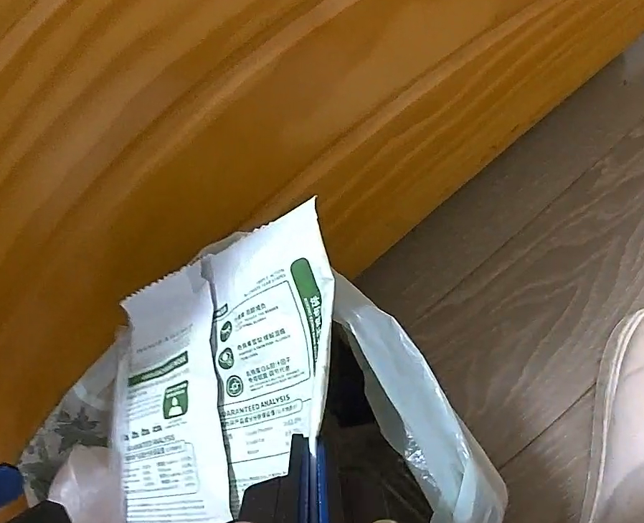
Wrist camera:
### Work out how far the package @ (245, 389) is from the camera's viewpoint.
14.9 cm

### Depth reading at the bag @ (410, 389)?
13.3 cm

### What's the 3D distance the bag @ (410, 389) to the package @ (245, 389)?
5.7 cm

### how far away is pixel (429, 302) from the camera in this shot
37.0 cm

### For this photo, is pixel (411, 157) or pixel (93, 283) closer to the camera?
pixel (93, 283)

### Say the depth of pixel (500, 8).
22.6 cm

